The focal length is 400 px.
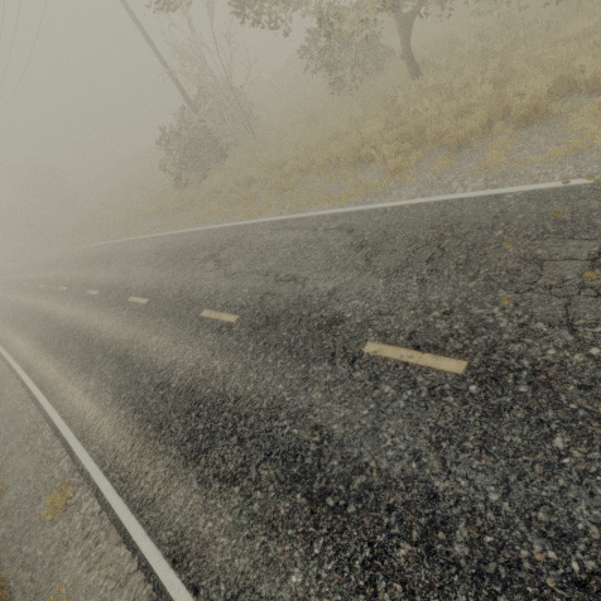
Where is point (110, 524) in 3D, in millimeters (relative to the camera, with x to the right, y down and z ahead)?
(-2899, 3448, 6386)

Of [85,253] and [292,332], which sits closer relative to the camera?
[292,332]

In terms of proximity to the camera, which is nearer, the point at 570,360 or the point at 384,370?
the point at 570,360

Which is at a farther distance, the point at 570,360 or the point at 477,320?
the point at 477,320

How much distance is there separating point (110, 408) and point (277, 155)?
10.9 metres

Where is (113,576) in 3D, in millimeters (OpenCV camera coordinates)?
(-2522, 3743, 5623)

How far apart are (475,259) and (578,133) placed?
3.32 metres

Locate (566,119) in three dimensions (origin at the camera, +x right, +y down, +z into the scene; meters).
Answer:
(5.05, -3.44, 7.38)

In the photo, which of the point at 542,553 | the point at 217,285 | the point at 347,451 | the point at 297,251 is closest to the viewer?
the point at 542,553

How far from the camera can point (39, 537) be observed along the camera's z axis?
7271 mm

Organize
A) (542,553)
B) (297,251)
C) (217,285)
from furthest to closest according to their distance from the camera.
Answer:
(217,285) → (297,251) → (542,553)

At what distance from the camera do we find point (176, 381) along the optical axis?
7923mm

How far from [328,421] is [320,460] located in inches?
19.9

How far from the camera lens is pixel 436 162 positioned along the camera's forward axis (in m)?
8.90

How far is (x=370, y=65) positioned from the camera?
15.7 m

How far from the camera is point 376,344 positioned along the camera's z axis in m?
5.53

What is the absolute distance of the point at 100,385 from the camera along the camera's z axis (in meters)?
9.85

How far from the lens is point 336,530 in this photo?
404 cm

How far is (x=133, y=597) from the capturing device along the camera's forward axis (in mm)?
5175

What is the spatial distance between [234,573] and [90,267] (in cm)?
1930

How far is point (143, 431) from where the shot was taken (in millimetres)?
7411

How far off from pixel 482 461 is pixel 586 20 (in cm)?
1074

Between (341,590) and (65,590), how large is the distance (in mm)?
4653
